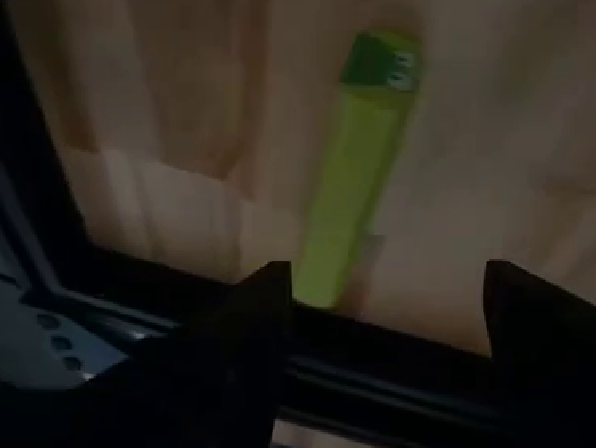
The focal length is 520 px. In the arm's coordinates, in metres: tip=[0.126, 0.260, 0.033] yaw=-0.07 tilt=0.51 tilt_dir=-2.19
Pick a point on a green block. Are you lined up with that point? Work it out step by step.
Green block: pixel (363, 160)
Spot straight below the gripper: (427, 183)
Offset right in the picture ~ -0.012 m
Offset up in the picture ~ 0.021 m
Picture right, in the arm's axes = (cos(yaw), sin(yaw)) = (cos(-0.07), sin(-0.07)) = (0.998, -0.070)
Picture up, in the arm's axes = (-sin(yaw), cos(yaw)) = (0.070, 0.998)
Move = offset right * picture right + offset up * picture up = -0.012 * (0.998, -0.070) + 0.021 * (0.070, 0.998) = (-0.011, 0.022) m
Target = tip + move = (0.126, 0.260) + (-0.011, 0.022) = (0.115, 0.282) m
Length of the move = sqrt((-0.011)**2 + 0.022**2) = 0.025 m
Lined up (within 0.02 m)? 0.025 >= 0.02, so no
